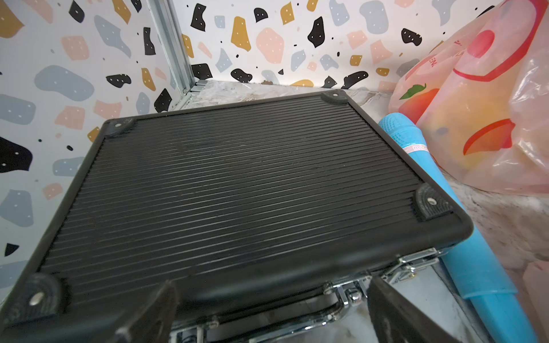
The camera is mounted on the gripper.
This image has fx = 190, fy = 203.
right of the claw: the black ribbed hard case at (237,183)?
No
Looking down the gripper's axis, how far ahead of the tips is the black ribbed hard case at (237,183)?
Something like 7.5 cm.
